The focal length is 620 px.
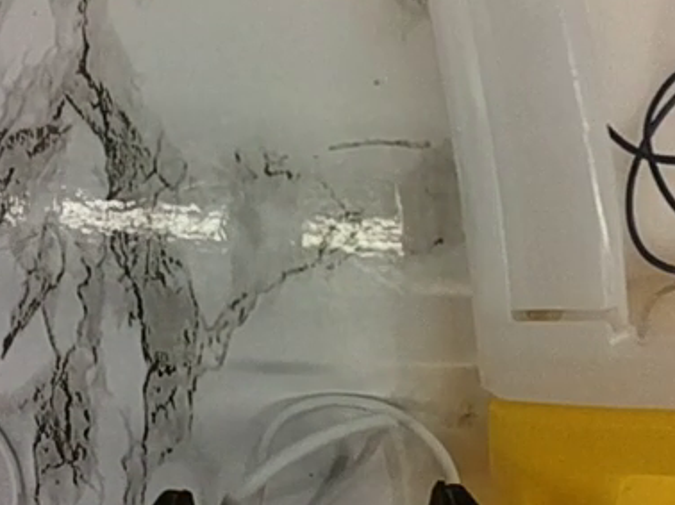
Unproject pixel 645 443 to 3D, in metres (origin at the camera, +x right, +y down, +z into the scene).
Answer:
(0.050, 0.031, 0.088)

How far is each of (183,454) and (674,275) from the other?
124 millimetres

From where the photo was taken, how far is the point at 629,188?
0.137 m

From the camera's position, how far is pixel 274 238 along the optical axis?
0.131 m

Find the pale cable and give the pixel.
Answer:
(309, 452)

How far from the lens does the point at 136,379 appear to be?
12.9 centimetres

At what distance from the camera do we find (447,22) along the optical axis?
10.5 cm

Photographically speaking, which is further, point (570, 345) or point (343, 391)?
point (343, 391)

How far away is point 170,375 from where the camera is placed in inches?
5.13

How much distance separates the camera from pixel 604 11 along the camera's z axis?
135 mm

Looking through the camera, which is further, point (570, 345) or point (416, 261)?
point (416, 261)

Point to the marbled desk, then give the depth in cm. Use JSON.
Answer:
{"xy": [199, 106], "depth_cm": 12.8}

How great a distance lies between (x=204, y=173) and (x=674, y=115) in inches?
4.57

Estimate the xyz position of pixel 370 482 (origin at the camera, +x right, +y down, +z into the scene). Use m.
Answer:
(0.008, 0.054, 0.137)

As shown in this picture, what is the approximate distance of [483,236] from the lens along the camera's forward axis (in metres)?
0.106

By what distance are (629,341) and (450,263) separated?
5.2 cm

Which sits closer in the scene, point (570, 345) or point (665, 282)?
point (570, 345)

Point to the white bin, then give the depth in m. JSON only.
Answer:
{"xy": [520, 141], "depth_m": 0.100}

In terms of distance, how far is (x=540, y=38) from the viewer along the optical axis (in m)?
0.094

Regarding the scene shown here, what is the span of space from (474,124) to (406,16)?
43mm
